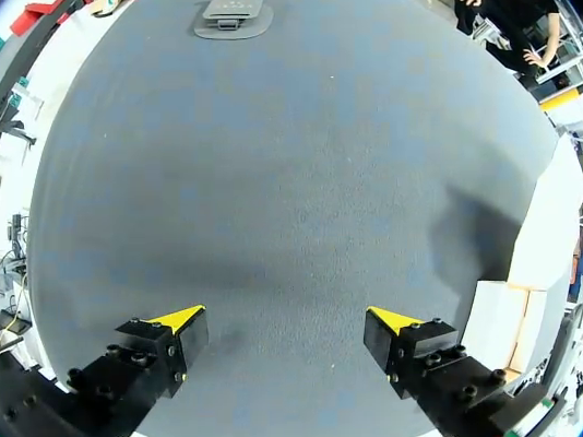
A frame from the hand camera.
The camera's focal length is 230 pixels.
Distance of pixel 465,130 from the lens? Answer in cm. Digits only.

20.1

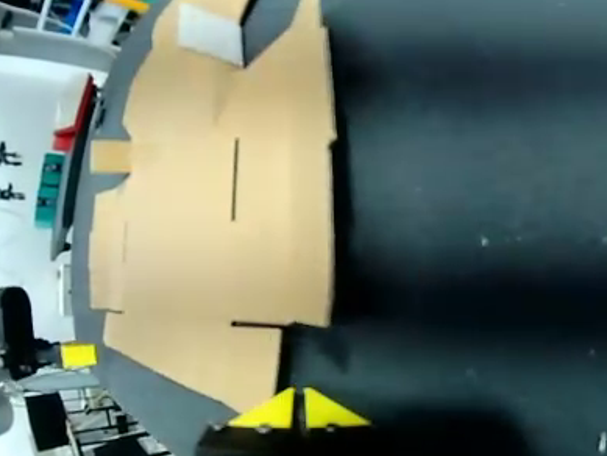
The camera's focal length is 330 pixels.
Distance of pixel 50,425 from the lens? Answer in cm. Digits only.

121.9

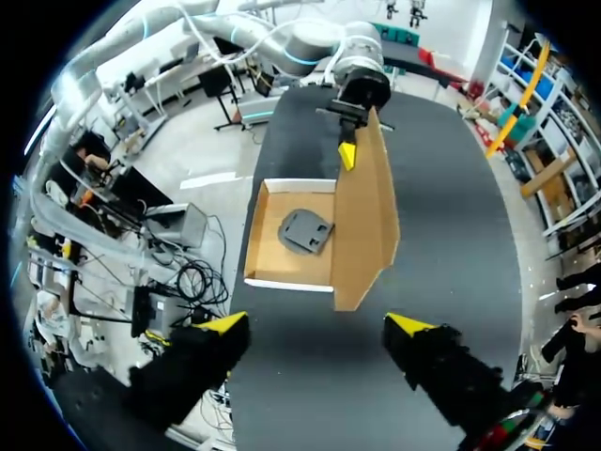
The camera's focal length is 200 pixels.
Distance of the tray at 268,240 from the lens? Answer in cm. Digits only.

36.9

